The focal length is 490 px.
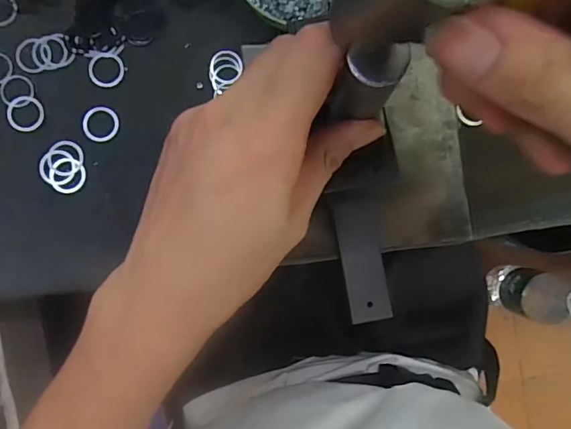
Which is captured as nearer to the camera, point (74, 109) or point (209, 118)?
point (209, 118)

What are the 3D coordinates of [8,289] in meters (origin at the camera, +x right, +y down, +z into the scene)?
(-0.198, 0.054, 0.349)

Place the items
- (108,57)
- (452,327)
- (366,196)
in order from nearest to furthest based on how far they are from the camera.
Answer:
(366,196) < (108,57) < (452,327)

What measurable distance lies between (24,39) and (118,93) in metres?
0.079

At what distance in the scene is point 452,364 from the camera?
47.7cm

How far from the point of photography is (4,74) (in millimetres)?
356

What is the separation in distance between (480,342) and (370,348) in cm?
11.7

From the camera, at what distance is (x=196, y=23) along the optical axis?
0.362 m

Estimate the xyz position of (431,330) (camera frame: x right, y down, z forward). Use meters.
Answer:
(0.141, 0.112, 0.472)

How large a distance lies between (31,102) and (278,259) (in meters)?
0.246

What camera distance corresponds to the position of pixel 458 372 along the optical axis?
478mm

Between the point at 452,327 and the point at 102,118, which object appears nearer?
the point at 102,118

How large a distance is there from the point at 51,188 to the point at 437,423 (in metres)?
0.317

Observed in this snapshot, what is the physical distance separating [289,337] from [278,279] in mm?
57

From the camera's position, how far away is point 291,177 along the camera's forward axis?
8.14 inches

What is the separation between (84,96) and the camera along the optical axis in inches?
14.00

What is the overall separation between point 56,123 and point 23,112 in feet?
0.080

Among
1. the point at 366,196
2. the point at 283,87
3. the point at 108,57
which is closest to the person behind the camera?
the point at 283,87

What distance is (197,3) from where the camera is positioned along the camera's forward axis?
36.1 cm

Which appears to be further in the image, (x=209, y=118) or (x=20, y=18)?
(x=20, y=18)

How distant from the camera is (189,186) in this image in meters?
0.206

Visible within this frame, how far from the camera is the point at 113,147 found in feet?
1.169

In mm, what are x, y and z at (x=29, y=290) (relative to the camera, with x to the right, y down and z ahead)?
(-183, 54, 349)
